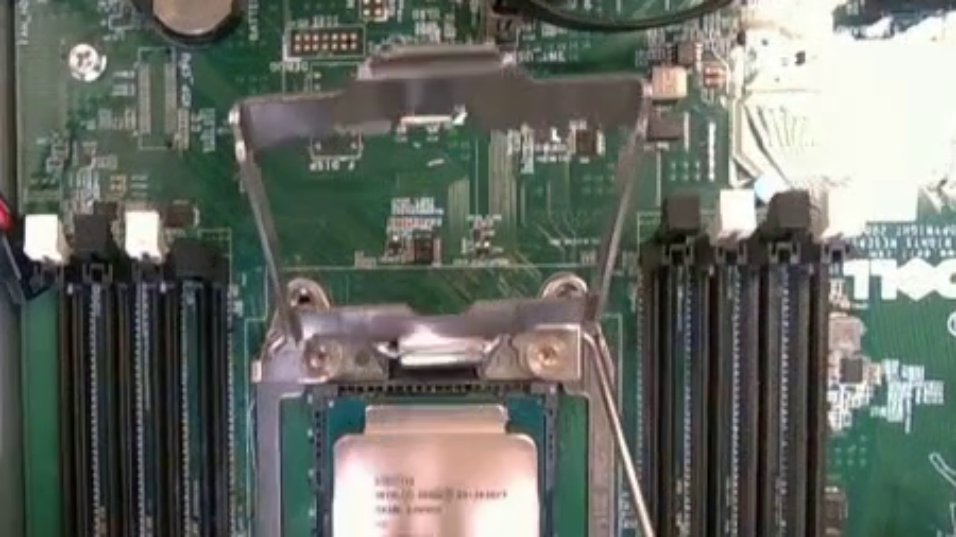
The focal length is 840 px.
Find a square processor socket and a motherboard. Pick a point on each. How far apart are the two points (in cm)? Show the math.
Square processor socket: at (436, 512), depth ≈ 17.5 cm
Motherboard: at (336, 198), depth ≈ 18.1 cm
Difference across the image ≈ 7.0 cm
Depth difference = 18.1 − 17.5 = 0.6 cm
Distance = √(difference across the image² + depth difference²) = √(7.0² + 0.6²) = 7.0 cm
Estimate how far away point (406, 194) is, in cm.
18.0
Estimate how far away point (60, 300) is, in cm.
17.9
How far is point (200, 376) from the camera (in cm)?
18.2
